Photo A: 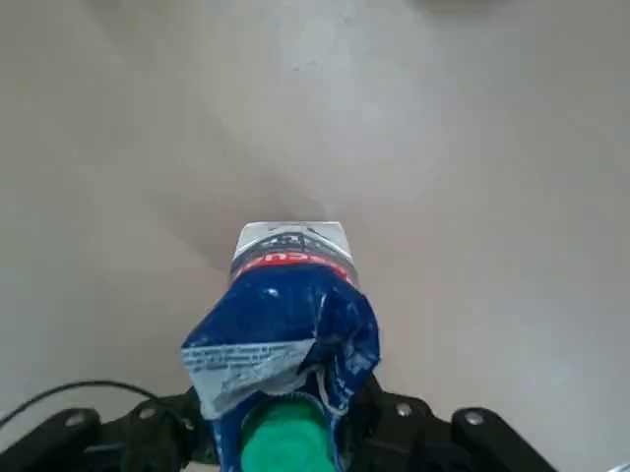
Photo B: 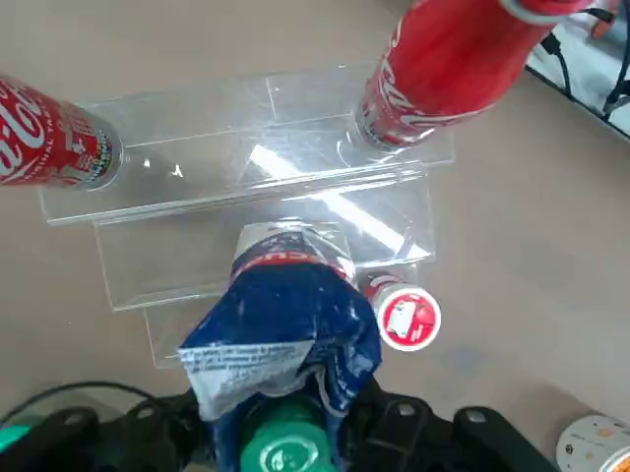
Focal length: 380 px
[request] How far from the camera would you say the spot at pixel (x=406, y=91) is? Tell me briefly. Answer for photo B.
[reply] About 0.155 m.
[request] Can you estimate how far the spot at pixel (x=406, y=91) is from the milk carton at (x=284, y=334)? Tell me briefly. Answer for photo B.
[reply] They're about 0.112 m apart.
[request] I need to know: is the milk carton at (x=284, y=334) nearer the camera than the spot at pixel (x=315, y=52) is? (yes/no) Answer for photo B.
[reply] Yes.
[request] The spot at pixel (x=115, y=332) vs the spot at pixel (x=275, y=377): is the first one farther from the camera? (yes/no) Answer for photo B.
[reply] Yes.
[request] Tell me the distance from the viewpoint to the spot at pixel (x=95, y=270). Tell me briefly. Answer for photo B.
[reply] It's about 0.407 m away.
